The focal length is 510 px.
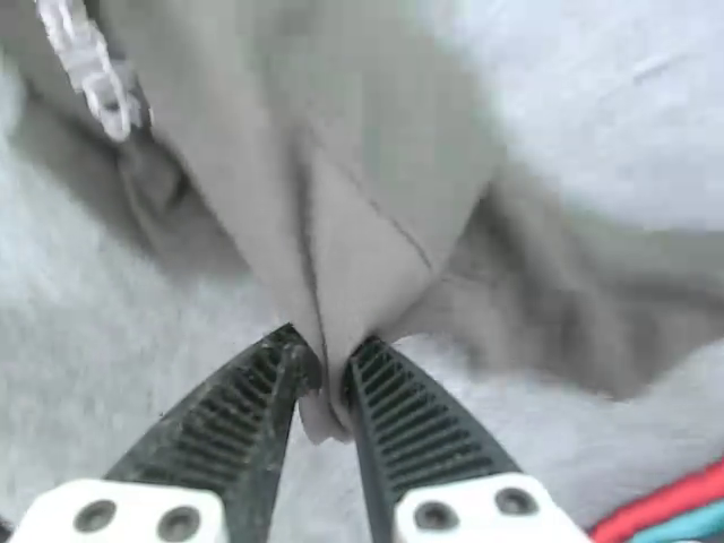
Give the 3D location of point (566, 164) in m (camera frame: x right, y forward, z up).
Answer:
(0.088, 0.215, 0.042)

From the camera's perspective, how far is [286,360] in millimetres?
114

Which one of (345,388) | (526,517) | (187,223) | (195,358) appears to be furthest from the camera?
(195,358)

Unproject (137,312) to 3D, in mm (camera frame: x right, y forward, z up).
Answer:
(-96, 228, -21)

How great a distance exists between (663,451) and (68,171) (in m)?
0.30

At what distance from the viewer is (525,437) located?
0.25 meters

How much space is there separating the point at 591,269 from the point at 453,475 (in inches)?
6.21

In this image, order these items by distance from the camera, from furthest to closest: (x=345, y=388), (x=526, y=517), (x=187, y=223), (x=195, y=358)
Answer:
(x=195, y=358)
(x=187, y=223)
(x=345, y=388)
(x=526, y=517)

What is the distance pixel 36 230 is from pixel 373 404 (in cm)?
18.2

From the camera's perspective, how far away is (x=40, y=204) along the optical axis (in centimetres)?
21.3

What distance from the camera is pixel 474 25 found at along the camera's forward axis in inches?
7.85

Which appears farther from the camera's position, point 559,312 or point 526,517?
point 559,312

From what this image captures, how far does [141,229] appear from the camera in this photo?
0.679 ft

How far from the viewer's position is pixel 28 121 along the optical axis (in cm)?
20.0

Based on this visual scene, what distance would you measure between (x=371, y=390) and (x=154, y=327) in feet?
0.50

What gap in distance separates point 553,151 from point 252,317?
147 mm

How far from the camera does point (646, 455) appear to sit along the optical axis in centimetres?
25.5

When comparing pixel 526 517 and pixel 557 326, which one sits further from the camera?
pixel 557 326

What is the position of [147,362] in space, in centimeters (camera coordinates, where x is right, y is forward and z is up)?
(-9.5, 23.4, -4.4)

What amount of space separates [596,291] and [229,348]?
0.530ft

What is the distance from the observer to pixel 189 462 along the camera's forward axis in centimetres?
8.4

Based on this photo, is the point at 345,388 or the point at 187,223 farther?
the point at 187,223

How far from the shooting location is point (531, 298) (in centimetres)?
21.8
